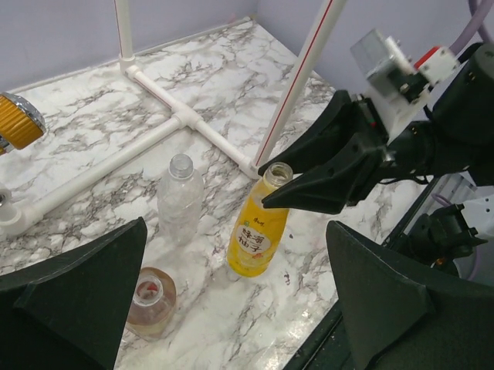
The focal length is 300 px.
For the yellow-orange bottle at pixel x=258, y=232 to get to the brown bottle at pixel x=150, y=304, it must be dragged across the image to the left.
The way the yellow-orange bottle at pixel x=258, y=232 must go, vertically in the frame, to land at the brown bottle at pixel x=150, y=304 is down.
